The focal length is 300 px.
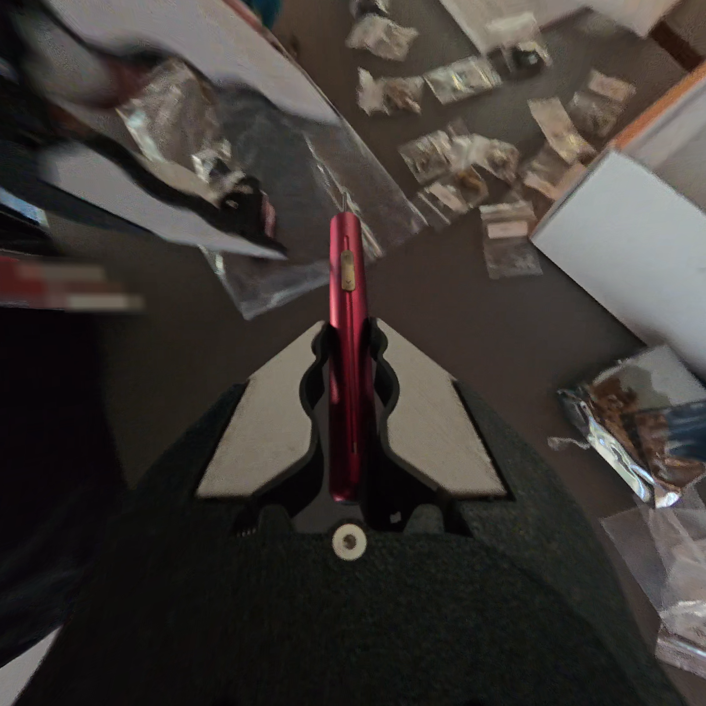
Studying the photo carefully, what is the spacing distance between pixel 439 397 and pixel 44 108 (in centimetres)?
18.3

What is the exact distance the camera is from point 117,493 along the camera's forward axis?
0.773 feet

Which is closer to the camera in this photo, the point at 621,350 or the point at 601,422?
the point at 601,422

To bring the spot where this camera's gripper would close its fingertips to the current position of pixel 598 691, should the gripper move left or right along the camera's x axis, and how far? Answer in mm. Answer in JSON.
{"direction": "right", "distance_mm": 32}

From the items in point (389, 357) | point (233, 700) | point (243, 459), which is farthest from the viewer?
point (389, 357)

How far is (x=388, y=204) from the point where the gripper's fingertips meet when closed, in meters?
0.158

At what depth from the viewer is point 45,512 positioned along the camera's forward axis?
207mm

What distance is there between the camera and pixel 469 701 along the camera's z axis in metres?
0.037

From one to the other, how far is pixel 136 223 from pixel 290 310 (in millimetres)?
118

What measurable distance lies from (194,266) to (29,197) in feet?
0.434

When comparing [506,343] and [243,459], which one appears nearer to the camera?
[243,459]

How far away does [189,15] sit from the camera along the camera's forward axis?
0.098 meters

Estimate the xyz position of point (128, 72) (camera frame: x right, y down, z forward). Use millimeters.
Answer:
(-101, -126, 133)

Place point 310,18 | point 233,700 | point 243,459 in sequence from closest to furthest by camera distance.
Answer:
point 233,700
point 243,459
point 310,18

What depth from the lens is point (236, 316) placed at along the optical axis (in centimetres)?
24.8

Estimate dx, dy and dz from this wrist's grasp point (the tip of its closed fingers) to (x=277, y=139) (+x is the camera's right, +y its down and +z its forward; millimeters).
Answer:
(-71, -187, 129)

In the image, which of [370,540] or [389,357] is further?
[389,357]

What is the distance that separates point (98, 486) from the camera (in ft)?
0.759

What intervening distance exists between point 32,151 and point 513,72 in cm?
36.5

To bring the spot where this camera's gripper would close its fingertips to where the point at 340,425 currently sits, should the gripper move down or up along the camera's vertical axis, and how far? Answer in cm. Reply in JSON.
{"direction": "down", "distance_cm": 4.6}

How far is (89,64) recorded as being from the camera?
0.118 m

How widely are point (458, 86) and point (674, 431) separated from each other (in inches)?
12.84

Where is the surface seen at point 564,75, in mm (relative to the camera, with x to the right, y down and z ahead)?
(193, -252, 269)

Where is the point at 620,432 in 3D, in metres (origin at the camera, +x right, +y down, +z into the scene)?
(0.173, 0.051, 0.191)

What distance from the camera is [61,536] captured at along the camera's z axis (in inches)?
8.48

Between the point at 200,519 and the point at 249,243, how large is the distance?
13.9 cm

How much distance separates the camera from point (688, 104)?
17.1 centimetres
